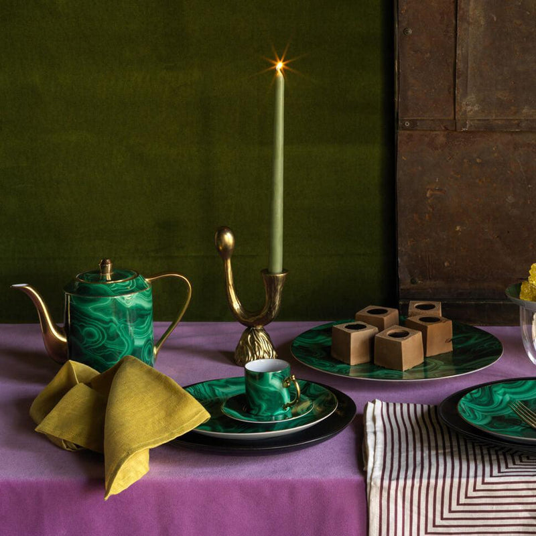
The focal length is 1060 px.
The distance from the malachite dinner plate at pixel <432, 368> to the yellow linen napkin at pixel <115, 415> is 0.49 metres.
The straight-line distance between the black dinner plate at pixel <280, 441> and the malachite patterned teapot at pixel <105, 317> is 0.35 metres.
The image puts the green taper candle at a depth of 1.54 metres.
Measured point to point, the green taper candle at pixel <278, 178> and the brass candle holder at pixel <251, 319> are 0.22 metres apart.
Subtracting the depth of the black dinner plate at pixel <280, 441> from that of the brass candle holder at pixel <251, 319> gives 0.30 metres.
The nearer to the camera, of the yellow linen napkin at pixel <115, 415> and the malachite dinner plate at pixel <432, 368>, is the yellow linen napkin.
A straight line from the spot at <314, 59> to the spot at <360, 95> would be 0.10 metres long.
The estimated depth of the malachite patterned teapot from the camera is 1.50 metres.
